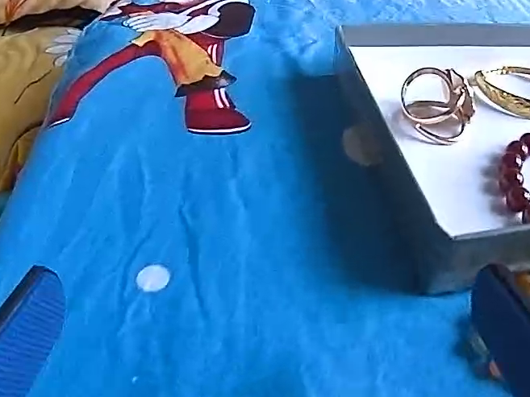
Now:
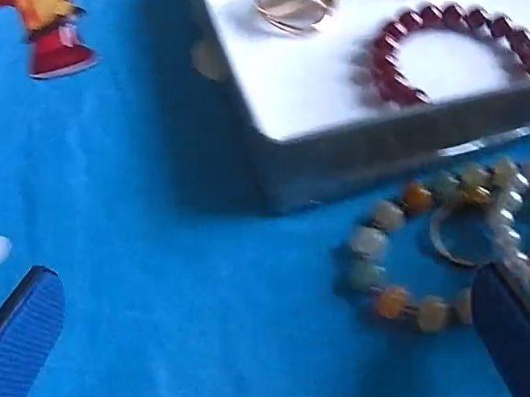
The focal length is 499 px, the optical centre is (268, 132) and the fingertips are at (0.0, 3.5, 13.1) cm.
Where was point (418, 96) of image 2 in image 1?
out of view
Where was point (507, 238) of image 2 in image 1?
out of view
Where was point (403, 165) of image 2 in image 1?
[524, 267]
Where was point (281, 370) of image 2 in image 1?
out of view
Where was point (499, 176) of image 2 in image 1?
out of view
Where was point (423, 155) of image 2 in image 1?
out of view
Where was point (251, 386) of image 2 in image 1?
out of view
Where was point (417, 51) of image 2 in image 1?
out of view
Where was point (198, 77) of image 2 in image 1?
[347, 160]
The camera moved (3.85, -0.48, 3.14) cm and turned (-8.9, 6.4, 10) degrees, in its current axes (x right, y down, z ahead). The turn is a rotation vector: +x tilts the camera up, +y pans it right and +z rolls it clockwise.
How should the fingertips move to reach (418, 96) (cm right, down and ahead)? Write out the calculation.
In image 1: out of view, so can't triangulate
Depth by eye ~ 16.8 cm
Right of the camera ~ 5.2 cm
Down from the camera ~ -1.3 cm
From the fingertips = (right, down, depth) - fingertips = (5.2, -1.3, 16.8) - (0.0, 3.5, 13.1) = (5.2, -4.8, 3.7) cm
Would the fingertips close on that exact spot? no
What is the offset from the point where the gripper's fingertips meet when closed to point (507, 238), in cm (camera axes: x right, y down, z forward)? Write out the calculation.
In image 1: out of view, so can't triangulate
Depth by eye ~ 12.8 cm
Right of the camera ~ 6.8 cm
Down from the camera ~ 3.0 cm
From the fingertips = (right, down, depth) - fingertips = (6.8, 3.0, 12.8) - (0.0, 3.5, 13.1) = (6.8, -0.5, -0.3) cm
Would the fingertips close on that exact spot? no
